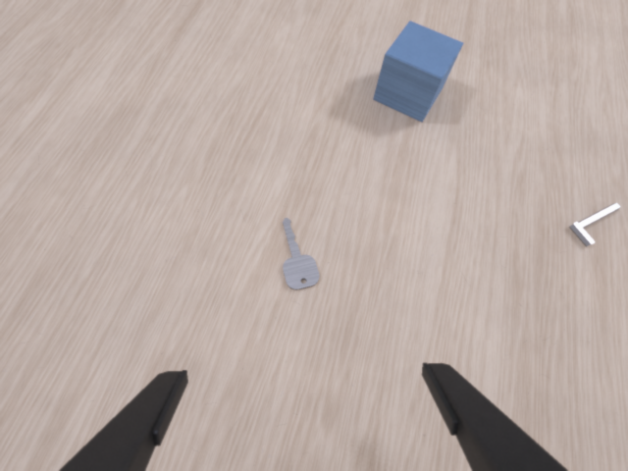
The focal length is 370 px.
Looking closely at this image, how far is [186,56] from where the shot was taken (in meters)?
0.346

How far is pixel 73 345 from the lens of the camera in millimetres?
232

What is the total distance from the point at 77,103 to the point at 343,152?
22.9 cm

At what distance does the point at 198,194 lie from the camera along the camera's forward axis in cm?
28.4

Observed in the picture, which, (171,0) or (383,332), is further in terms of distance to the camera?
(171,0)

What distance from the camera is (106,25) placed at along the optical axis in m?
0.358

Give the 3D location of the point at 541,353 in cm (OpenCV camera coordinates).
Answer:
(15.0, 7.8, 24.6)

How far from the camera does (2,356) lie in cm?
22.7

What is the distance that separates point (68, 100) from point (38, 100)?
24mm

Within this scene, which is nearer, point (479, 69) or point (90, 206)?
point (90, 206)

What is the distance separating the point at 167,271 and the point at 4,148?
0.565 ft

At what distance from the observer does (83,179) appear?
0.284 metres

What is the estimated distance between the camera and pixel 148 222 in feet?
0.890

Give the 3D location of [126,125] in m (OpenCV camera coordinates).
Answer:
(-0.155, -0.091, 0.308)

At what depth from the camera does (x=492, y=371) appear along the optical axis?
0.240 m

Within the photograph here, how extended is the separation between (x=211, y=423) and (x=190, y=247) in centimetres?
11.5

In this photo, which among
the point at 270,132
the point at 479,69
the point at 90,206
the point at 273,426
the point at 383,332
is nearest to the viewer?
the point at 273,426
